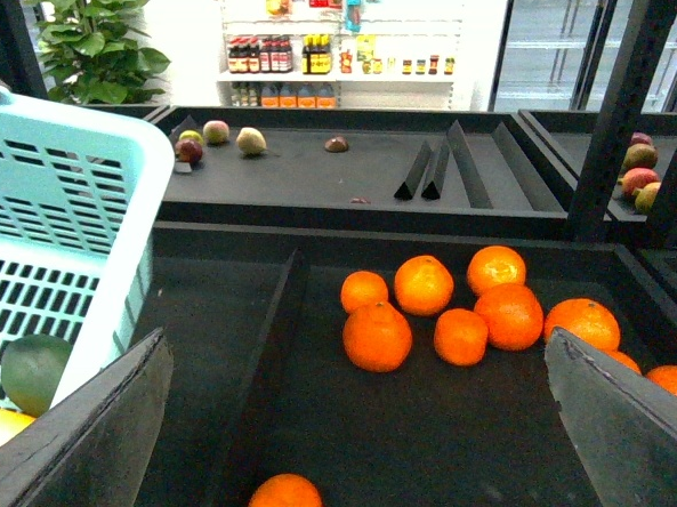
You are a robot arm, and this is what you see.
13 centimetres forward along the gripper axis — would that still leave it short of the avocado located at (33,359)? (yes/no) yes
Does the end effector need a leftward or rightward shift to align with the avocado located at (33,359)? Easy: left.
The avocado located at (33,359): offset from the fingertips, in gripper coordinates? It's 22.1 centimetres left, 18.3 centimetres down and 17.5 centimetres forward in the gripper's frame.
